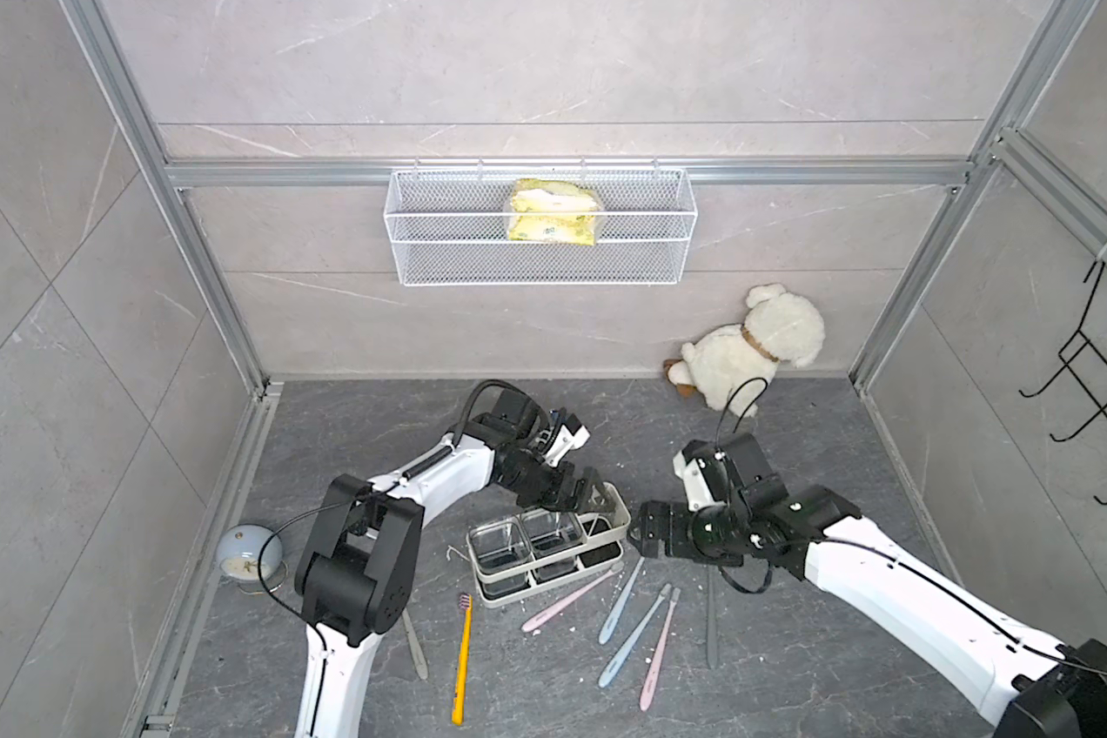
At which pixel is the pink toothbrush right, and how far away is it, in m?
(653, 665), 0.876 m
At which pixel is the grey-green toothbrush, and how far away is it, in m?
(415, 643), 0.894 m
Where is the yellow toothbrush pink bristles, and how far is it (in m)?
(458, 715), 0.832 m
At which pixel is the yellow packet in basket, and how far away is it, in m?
(548, 211), 0.891 m
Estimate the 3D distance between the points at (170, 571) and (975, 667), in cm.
104.5
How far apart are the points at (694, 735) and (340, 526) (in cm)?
55.1
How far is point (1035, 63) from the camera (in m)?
0.821
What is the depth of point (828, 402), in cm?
119.6
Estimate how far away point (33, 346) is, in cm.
72.2
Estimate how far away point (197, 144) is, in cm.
92.2
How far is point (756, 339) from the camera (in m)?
1.092
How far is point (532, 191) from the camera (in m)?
0.889
